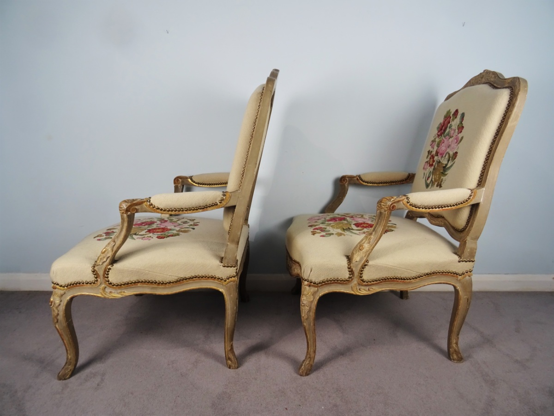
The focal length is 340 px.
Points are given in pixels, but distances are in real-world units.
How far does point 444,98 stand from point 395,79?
0.28 m

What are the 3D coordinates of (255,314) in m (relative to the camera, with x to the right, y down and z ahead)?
(-0.11, 0.51, 1.66)

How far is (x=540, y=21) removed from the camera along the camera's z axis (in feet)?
5.55

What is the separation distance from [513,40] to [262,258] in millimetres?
1690

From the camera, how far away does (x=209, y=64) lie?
1675mm

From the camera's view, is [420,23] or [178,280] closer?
[178,280]

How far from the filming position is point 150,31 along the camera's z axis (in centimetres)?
164

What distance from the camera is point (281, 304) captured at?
177cm

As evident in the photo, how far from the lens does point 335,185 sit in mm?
1819

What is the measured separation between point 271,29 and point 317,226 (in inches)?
39.0

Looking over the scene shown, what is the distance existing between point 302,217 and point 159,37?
3.62 feet

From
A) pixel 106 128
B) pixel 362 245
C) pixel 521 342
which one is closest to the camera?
pixel 362 245

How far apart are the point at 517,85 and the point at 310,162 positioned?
923 millimetres

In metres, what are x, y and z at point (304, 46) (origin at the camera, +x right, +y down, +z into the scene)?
(0.13, -0.79, 1.67)

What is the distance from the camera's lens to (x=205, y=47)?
1.66 metres

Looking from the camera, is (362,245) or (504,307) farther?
(504,307)

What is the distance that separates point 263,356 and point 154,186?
102cm

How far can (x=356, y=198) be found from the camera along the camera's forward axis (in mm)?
1855

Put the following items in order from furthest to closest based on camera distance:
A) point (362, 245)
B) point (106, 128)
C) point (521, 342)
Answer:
point (106, 128)
point (521, 342)
point (362, 245)

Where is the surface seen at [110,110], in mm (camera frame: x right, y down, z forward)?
(-830, -487, 1708)

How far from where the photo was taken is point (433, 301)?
1.83 metres

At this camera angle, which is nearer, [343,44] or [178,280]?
[178,280]

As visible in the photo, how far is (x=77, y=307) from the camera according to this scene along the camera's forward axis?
171 centimetres
